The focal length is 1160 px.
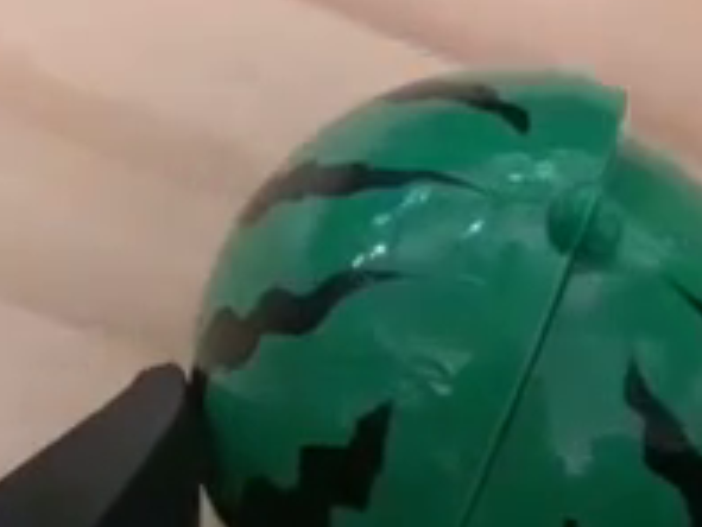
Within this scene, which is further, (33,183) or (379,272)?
(33,183)

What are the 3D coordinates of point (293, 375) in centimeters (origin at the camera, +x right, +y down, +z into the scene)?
(-0.4, 0.9, 9.6)

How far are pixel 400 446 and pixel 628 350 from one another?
1.9 centimetres

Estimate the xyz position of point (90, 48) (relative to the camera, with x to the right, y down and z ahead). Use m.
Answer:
(-0.033, -0.028, 0.149)

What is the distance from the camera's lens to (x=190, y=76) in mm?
150

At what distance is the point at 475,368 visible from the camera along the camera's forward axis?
0.298ft

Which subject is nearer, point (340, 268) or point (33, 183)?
point (340, 268)

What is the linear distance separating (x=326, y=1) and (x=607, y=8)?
0.039 m

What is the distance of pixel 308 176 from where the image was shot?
0.104m

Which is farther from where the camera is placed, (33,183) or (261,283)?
(33,183)

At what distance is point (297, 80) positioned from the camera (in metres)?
0.152

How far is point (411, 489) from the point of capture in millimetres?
91

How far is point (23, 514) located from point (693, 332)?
52 mm

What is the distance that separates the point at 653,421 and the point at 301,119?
0.247 feet

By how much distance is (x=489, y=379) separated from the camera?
9.0 centimetres

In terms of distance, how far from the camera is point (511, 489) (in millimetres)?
89

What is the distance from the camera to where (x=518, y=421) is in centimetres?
8.9

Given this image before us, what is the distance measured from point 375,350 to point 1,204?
0.228 ft

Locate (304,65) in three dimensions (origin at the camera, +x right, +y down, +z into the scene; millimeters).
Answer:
(-6, -26, 152)

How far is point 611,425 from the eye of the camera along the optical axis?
0.089m
